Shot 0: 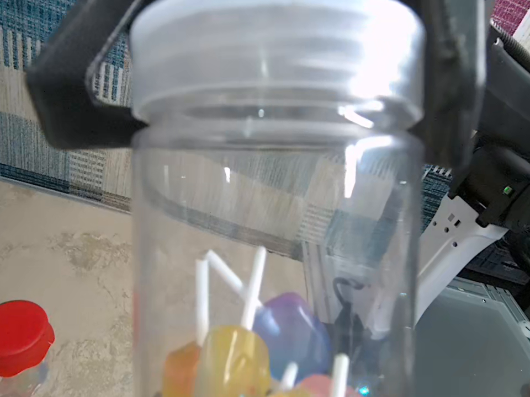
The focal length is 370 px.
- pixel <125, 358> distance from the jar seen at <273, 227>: 20.7 in
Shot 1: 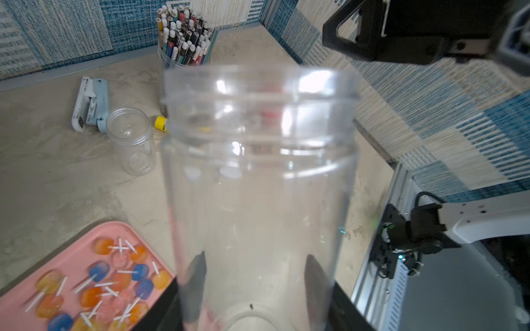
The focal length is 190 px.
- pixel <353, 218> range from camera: 19.2 in
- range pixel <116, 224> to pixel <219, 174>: 11.1 in
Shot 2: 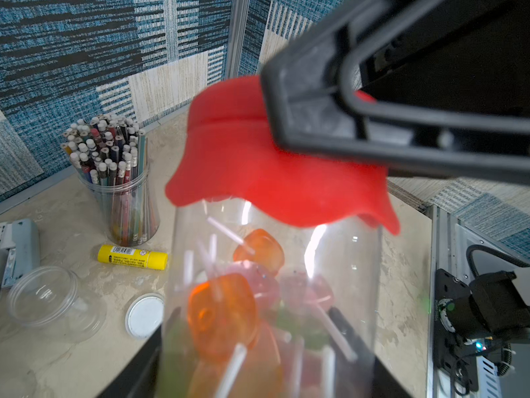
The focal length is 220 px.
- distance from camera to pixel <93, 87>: 16.0 in
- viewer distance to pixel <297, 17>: 21.7 in
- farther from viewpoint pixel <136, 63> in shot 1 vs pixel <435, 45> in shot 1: Pixel <136, 63> in shot 1
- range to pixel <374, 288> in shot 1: 16.8 in
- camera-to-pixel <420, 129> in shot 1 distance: 23.4 in
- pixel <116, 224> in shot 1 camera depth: 11.2 in
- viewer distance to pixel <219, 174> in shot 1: 3.9 in
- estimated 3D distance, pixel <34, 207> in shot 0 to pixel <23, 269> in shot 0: 5.4 in
